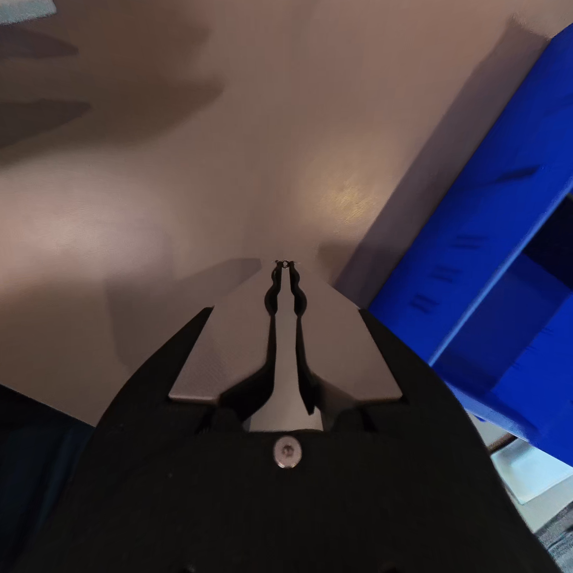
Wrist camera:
**Question:** which is deeper the surface at (495,217) or the surface at (258,51)
**Answer:** the surface at (258,51)

**Question:** For this image, determine the depth of the grey table at (217,155). Roughly is fine.
**Answer:** 0.18 m

**Question:** What's the additional depth of the surface at (443,357) compared with the surface at (452,386)? Roughly is fine.
**Answer:** 0.05 m

**Question:** As seen in the photo, which lies farther from the camera: the surface at (280,373) or the surface at (99,258)?
**Answer:** the surface at (280,373)

